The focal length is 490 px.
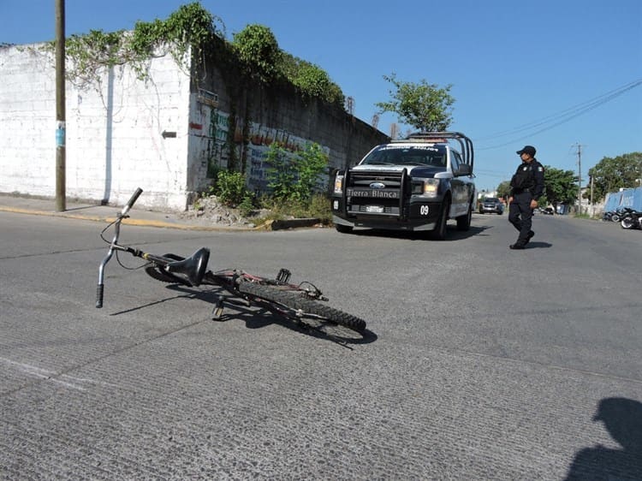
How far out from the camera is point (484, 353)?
3305 mm

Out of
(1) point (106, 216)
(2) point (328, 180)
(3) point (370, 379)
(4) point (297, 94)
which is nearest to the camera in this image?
(3) point (370, 379)

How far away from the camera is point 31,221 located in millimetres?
10289

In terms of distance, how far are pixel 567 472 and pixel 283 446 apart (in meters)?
1.15

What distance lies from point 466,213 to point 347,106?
12.3 metres

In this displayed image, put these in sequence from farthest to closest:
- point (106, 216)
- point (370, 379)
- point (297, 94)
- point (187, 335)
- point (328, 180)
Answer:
1. point (328, 180)
2. point (297, 94)
3. point (106, 216)
4. point (187, 335)
5. point (370, 379)

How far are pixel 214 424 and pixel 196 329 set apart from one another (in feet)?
4.50

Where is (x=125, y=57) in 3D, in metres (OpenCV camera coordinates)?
(-5.08, -4.74, 12.73)

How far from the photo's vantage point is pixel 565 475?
194 cm

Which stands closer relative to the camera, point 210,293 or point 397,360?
point 397,360

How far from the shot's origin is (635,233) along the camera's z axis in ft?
61.4

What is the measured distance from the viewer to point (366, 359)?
308 centimetres

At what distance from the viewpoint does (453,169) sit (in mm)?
10516

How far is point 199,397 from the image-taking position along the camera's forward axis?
245 cm

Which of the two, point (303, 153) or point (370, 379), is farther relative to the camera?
point (303, 153)

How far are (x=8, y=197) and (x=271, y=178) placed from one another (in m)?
7.82

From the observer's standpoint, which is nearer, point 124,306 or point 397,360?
point 397,360

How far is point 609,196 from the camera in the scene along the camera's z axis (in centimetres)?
4234

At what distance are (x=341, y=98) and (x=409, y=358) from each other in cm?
2034

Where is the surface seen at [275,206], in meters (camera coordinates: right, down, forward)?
(-1.21, -0.89, 12.92)

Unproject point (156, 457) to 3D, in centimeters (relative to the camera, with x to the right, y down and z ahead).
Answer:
(-65, 85, 193)

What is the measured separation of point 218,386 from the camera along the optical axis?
2.59m

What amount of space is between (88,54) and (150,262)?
38.0 ft
